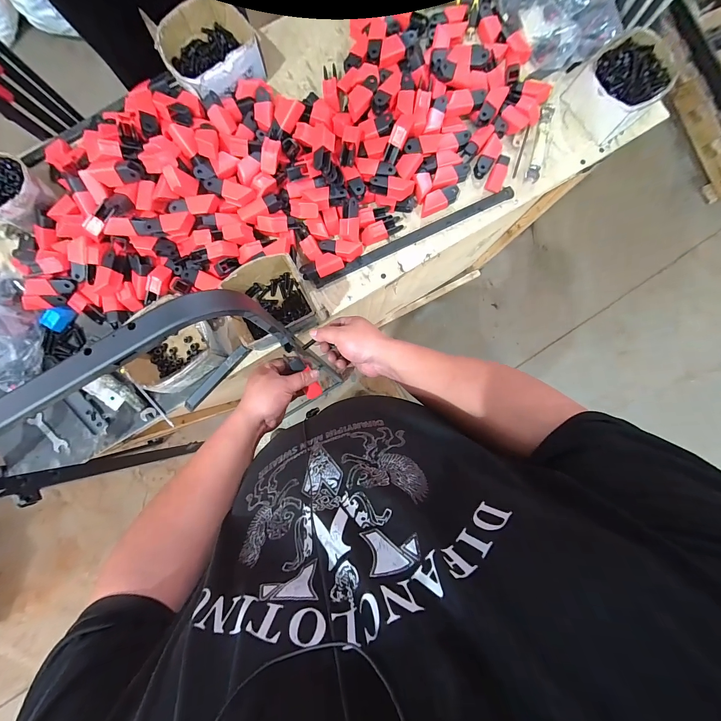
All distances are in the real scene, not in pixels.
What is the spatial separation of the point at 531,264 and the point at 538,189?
103.4 cm

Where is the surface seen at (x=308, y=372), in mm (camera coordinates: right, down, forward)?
(-83, 20, 493)

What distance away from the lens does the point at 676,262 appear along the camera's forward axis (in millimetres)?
1749

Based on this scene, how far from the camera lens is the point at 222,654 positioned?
17.2cm

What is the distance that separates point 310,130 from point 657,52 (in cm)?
78.4

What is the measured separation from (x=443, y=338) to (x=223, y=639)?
1.408 m

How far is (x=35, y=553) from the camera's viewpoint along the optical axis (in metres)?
1.384

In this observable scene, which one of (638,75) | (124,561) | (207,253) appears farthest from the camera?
(638,75)

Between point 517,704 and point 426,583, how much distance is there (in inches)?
2.53

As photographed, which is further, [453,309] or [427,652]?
[453,309]

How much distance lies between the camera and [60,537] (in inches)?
55.19

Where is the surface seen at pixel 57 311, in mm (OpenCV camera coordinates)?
(-595, -96, 606)

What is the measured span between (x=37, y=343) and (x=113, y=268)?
0.207 metres

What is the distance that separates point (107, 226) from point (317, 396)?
3.106 feet

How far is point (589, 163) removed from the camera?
0.718 m

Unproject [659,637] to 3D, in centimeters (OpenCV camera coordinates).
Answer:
(12.8, 11.9, 13.2)

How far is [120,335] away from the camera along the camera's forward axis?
1.043 ft

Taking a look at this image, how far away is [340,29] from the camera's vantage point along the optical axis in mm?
692

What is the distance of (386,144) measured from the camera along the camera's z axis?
2.000 ft

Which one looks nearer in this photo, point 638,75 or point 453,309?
point 638,75

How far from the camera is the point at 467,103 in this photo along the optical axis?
64.1cm

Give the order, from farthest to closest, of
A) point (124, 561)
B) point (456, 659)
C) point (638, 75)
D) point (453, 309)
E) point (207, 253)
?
point (453, 309), point (638, 75), point (207, 253), point (124, 561), point (456, 659)

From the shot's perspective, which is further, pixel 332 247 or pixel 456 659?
pixel 332 247
